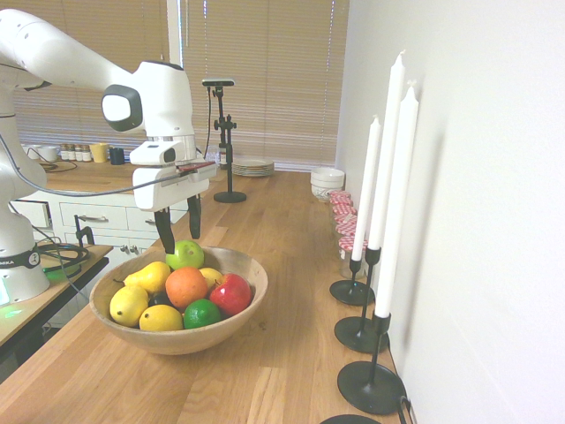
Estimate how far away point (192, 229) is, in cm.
73.4
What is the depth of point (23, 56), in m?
0.676
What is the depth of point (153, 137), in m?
0.609
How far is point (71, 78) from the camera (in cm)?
71.2
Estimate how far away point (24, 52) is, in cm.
67.2
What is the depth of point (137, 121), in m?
0.612
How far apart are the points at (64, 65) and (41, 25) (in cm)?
8.8
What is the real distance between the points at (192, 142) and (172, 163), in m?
0.057
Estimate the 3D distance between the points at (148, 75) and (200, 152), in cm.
19.5
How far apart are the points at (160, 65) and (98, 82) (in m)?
0.255
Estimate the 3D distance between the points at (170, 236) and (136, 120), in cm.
21.7
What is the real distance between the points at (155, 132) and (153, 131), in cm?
0.7
